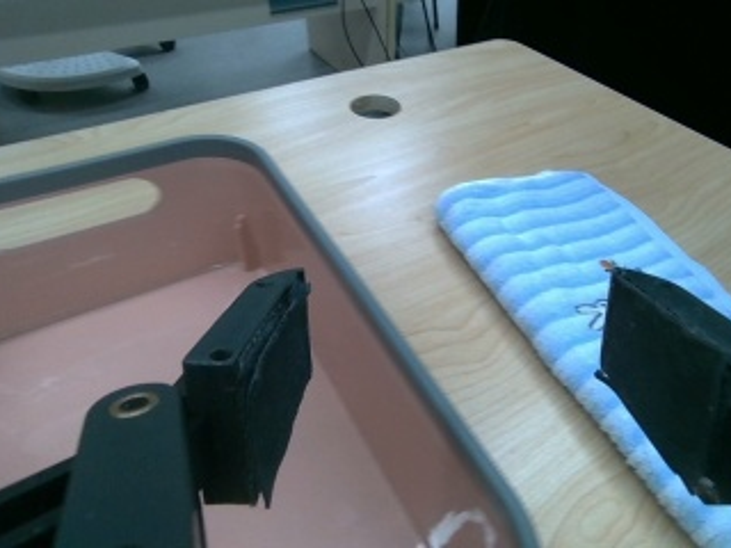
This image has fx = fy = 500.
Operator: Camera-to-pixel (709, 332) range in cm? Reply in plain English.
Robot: 7.0cm from the camera.
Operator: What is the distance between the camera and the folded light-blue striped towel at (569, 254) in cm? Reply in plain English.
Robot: Looks like 30.2cm.
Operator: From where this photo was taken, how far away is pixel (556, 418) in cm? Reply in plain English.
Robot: Close to 24.4cm.
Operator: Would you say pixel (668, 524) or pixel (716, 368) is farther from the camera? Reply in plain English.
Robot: Pixel (668, 524) sits farther back.
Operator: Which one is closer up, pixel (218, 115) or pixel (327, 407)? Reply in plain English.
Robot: Pixel (327, 407) is nearer the lens.
